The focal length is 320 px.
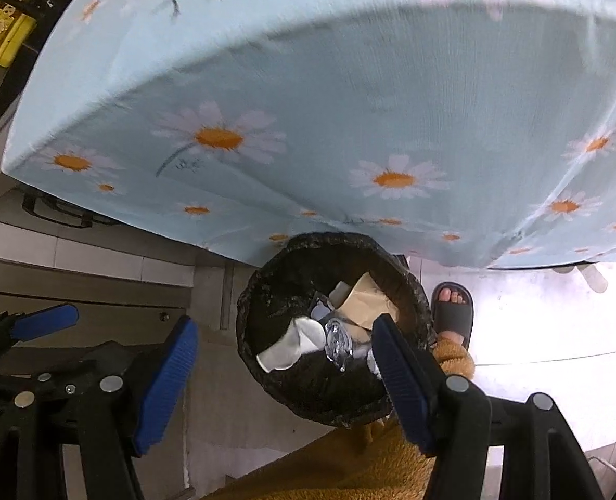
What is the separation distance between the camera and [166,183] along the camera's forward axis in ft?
0.66

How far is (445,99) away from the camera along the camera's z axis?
92 millimetres

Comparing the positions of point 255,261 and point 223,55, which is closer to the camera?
point 223,55

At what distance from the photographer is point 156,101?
0.333 ft

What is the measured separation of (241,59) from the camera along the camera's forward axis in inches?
3.21

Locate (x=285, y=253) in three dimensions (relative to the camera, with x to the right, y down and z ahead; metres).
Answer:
(-0.030, 0.004, 0.421)

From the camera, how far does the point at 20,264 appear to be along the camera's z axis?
0.50 metres

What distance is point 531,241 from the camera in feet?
0.89

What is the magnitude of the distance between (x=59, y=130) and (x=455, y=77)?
0.556 feet

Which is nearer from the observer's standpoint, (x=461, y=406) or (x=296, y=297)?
(x=461, y=406)

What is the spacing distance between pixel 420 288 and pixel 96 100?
36.3 cm

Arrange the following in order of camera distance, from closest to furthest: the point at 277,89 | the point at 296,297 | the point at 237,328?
1. the point at 277,89
2. the point at 237,328
3. the point at 296,297

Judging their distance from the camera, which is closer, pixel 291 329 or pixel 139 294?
pixel 291 329

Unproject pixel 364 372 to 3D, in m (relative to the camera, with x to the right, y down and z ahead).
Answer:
(0.080, 0.167, 0.412)

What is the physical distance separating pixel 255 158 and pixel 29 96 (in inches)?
7.67

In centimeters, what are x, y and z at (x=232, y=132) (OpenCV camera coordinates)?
(-3.2, -5.1, 12.9)

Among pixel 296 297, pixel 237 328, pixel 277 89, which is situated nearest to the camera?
pixel 277 89

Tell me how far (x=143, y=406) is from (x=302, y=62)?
4.09 inches

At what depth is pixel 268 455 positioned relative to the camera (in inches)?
36.63

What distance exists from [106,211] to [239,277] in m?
0.80

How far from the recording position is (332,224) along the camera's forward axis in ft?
1.06

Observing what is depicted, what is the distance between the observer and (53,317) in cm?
17.7

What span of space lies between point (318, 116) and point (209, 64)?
0.05m
